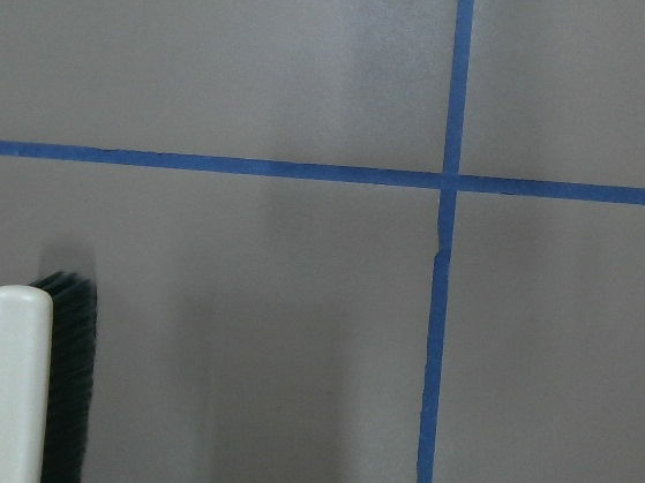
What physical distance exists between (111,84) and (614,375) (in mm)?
367

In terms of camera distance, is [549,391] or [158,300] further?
[158,300]

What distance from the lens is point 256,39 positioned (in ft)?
1.136

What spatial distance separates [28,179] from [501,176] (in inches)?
12.18

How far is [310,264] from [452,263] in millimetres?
88

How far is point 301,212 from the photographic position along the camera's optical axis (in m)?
0.339

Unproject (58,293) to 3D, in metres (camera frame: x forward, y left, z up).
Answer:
(0.350, 0.171, -0.034)

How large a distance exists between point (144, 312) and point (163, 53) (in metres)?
0.171

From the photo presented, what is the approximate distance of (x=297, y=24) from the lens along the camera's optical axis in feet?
1.126

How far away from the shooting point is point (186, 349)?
0.345 m

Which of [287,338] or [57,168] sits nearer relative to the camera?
[287,338]

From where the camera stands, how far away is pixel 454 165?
0.329 metres

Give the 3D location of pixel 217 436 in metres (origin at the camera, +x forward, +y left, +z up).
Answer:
(0.340, 0.066, -0.123)

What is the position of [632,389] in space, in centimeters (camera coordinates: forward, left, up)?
(31.3, -18.4, -8.8)

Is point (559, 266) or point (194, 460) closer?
point (559, 266)

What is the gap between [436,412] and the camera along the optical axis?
325 millimetres

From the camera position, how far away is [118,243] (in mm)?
353

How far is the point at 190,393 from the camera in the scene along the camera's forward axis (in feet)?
1.127

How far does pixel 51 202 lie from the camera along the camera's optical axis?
0.359m

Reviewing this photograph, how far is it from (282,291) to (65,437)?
17.1 centimetres

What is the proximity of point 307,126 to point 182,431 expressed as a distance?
0.691ft
